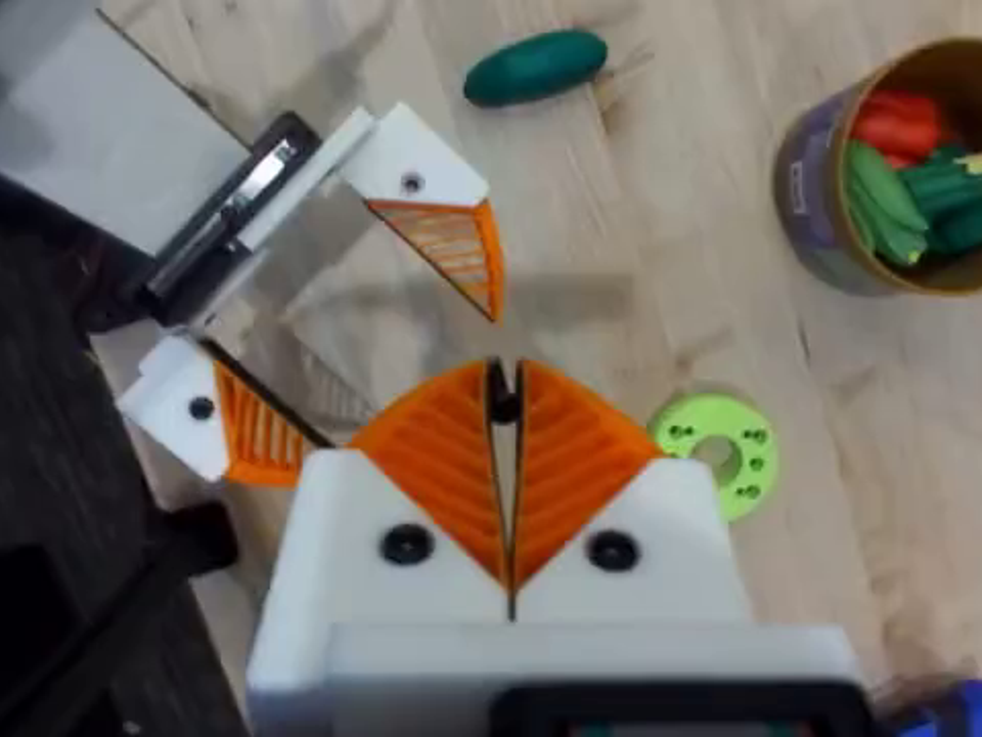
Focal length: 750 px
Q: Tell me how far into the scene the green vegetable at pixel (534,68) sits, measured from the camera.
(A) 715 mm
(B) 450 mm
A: B
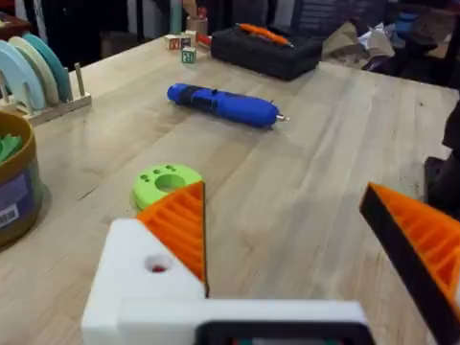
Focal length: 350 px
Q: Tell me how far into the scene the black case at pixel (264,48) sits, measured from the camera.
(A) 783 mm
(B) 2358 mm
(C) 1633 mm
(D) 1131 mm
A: A
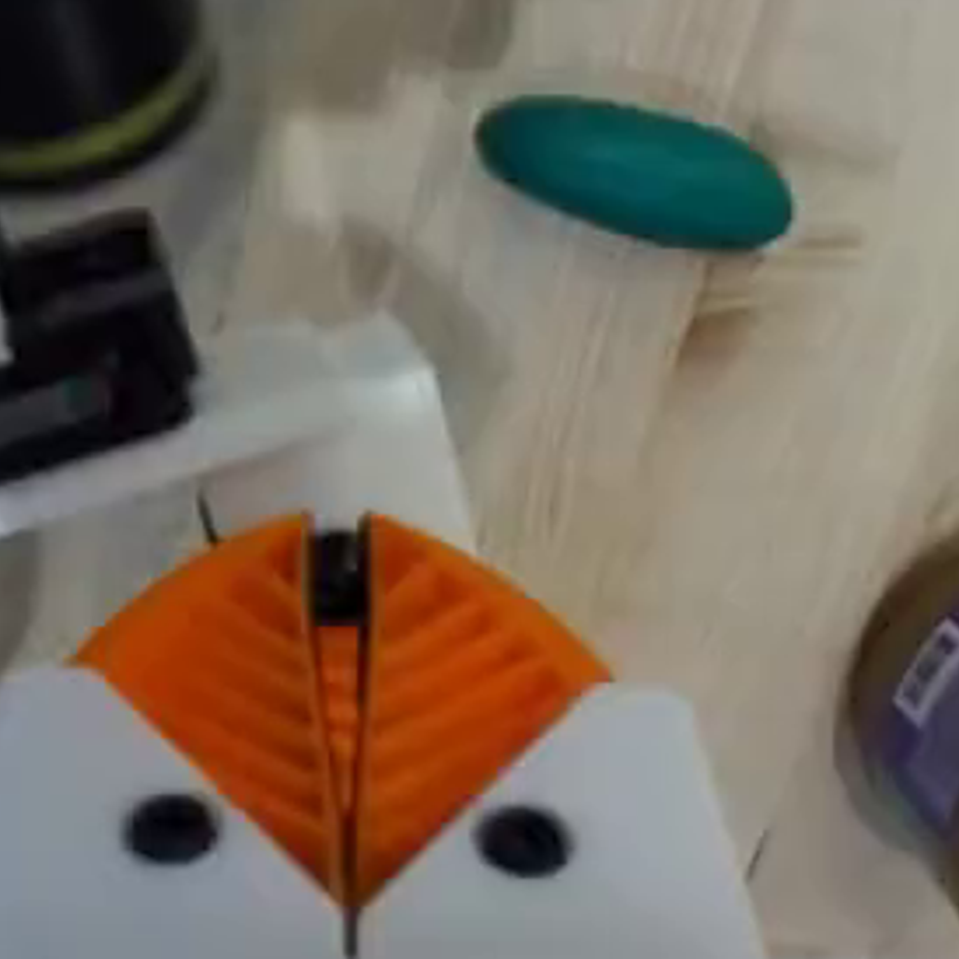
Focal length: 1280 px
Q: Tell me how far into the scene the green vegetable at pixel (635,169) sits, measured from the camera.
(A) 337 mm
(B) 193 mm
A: A
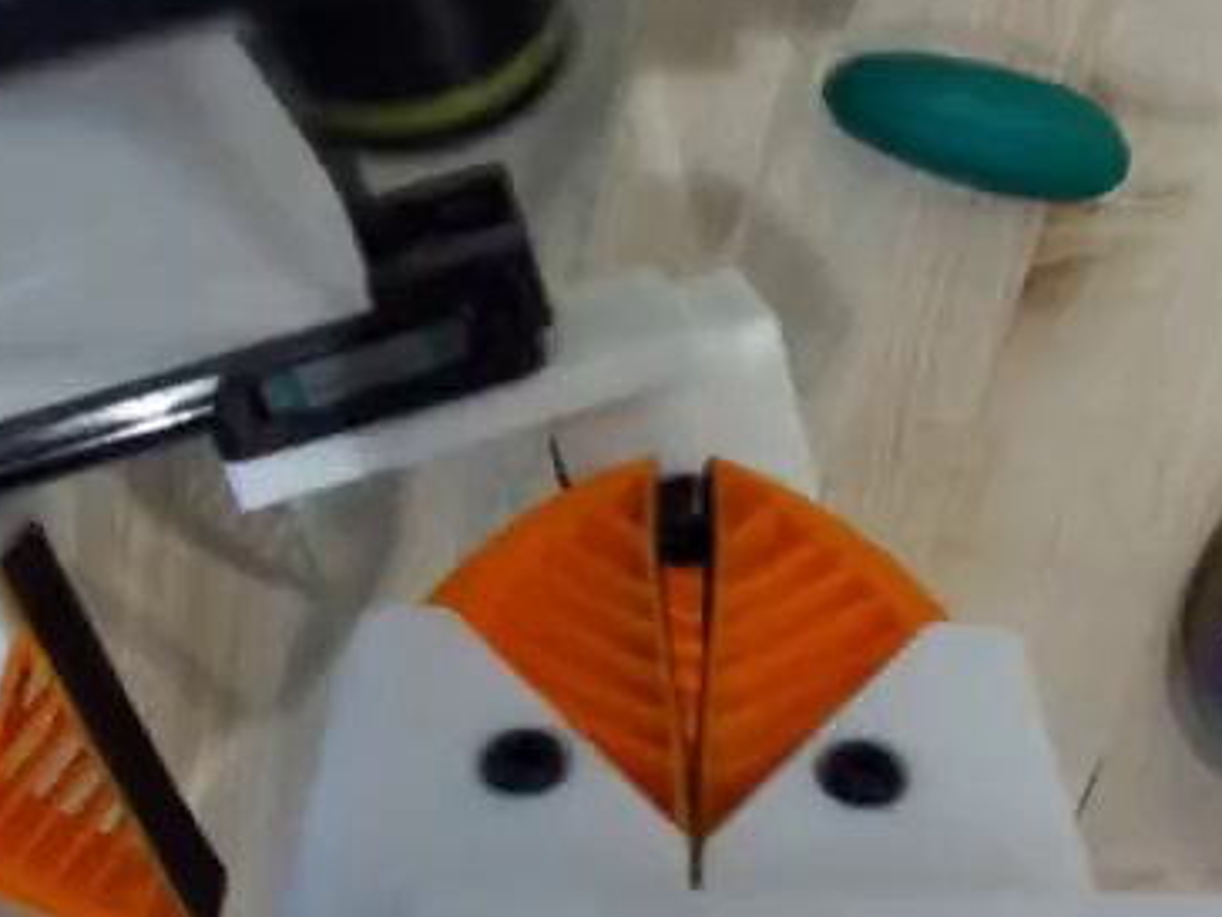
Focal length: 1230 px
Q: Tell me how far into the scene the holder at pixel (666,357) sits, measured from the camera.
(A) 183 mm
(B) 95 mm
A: A
